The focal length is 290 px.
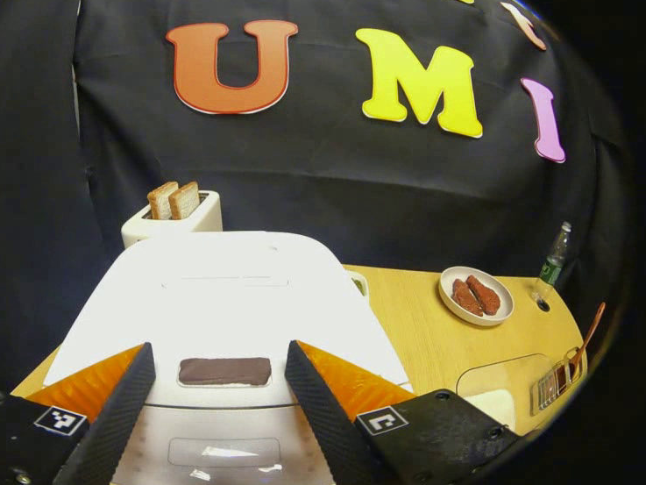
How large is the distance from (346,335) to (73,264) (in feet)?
2.306

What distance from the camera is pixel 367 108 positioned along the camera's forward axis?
21.89 inches

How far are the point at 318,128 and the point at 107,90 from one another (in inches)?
20.28

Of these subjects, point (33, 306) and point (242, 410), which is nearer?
point (242, 410)

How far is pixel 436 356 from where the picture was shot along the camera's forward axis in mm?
361

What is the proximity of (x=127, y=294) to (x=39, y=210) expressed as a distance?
527 mm

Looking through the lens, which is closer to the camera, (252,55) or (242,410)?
(242,410)

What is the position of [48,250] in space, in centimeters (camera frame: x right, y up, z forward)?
(-62.5, -2.6, 41.7)

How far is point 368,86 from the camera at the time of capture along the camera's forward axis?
534 millimetres

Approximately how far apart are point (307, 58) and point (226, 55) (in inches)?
7.12

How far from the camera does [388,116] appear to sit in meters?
0.567

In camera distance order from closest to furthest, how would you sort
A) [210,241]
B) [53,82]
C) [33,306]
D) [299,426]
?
[299,426] < [210,241] < [53,82] < [33,306]

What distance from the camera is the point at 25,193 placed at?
0.331 meters

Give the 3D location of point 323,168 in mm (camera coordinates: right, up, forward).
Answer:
(9, 182, 603)

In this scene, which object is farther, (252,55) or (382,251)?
(382,251)

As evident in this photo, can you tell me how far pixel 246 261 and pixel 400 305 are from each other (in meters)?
0.333

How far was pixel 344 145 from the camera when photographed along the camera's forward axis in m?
0.587

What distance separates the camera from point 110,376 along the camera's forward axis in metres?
0.084

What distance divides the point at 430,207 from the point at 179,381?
66.7cm

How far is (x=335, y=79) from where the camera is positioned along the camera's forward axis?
1.714 ft

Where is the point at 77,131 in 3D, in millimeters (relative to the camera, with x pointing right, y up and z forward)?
(-556, 315, 424)

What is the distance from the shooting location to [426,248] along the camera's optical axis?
0.709m

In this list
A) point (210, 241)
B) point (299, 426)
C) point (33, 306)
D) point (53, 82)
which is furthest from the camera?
point (33, 306)
